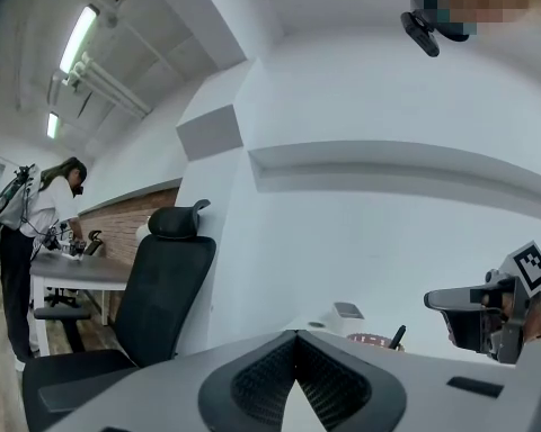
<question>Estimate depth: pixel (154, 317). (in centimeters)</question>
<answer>Looks like 46.7 cm.</answer>
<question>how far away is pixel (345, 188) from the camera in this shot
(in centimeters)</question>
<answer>Looks like 72.6 cm.</answer>
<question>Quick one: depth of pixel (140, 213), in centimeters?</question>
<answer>Roughly 145.8 cm.</answer>
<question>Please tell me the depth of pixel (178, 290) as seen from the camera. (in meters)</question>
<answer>Close to 0.482 m.</answer>
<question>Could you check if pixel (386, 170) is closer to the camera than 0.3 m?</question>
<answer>No</answer>
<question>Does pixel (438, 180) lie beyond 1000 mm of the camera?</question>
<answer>No</answer>
